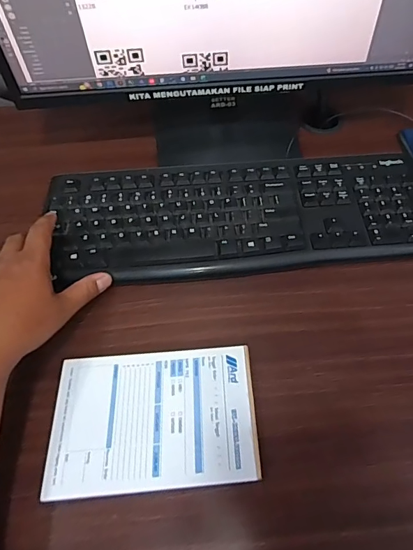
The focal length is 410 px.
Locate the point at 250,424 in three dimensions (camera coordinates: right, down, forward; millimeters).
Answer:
(37, 120, 354)

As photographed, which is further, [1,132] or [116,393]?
[1,132]

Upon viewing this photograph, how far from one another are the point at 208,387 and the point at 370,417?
0.455ft

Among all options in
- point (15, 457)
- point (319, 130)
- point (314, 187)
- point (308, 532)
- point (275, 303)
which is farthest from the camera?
point (319, 130)

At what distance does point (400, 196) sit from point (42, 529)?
1.490 ft

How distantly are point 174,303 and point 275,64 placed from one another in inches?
11.82

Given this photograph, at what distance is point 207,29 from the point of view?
1.352 feet

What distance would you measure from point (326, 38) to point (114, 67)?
0.805ft

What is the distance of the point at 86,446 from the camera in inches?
13.98

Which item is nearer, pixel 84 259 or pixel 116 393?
pixel 116 393

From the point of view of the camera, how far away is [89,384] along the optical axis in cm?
38.0

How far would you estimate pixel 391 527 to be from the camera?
1.055ft

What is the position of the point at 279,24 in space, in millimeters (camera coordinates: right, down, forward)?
(80, -275, 410)

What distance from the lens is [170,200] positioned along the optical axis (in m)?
0.46

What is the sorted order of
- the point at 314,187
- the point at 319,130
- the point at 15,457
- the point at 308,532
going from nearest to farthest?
the point at 308,532 → the point at 15,457 → the point at 314,187 → the point at 319,130

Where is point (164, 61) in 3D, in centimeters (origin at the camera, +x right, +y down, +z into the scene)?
(-4.8, -24.5, 44.0)

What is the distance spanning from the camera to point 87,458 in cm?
35.0

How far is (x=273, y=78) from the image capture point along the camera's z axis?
1.523 feet

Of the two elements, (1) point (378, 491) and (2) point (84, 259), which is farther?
(2) point (84, 259)

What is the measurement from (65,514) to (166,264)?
219mm

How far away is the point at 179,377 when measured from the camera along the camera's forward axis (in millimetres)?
378

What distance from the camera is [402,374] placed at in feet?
1.22

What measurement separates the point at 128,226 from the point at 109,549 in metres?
0.28
